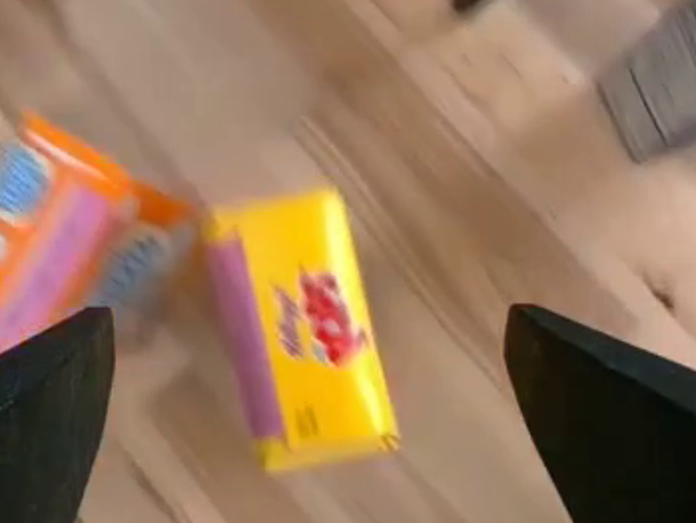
- Could you tell me whether the yellow cereal box at (280, 246) would fit into a gap 6 centimeters wide?
[A] No [B] Yes
- [B]
- Next: overall length of the yellow cereal box at (280, 246).
[A] 7.0 centimeters [B] 3.6 centimeters
- [A]
- What's the distance between the yellow cereal box at (280, 246) and the orange box at (14, 278)?
[A] 11.0 centimeters [B] 7.8 centimeters
- [B]
